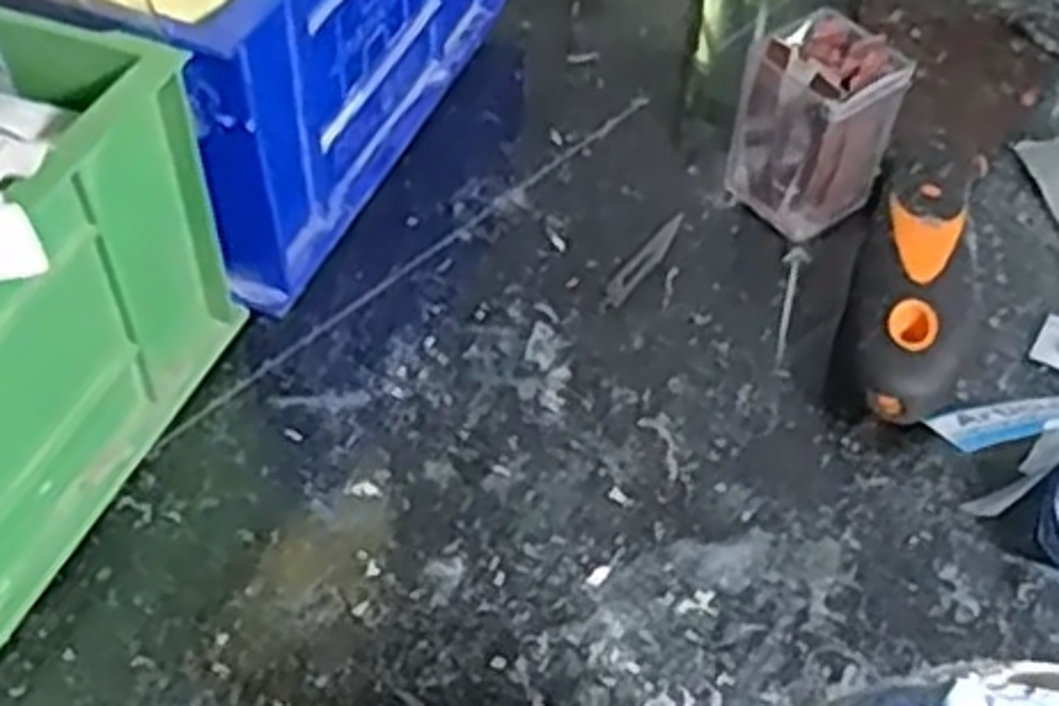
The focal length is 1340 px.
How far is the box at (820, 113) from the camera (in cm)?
37.9
